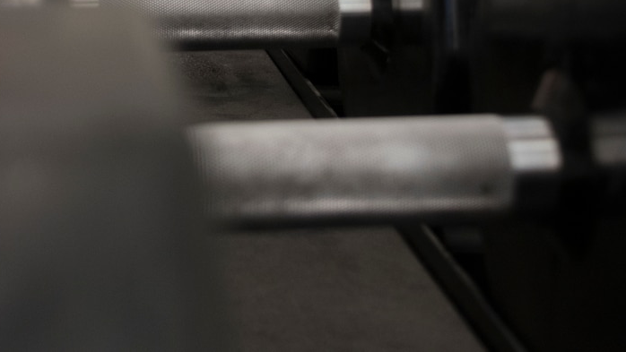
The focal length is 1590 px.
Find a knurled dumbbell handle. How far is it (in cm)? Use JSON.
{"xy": [377, 167], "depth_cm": 52.7}
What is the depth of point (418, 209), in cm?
53.1
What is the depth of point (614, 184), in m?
0.52
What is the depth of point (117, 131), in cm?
42.9
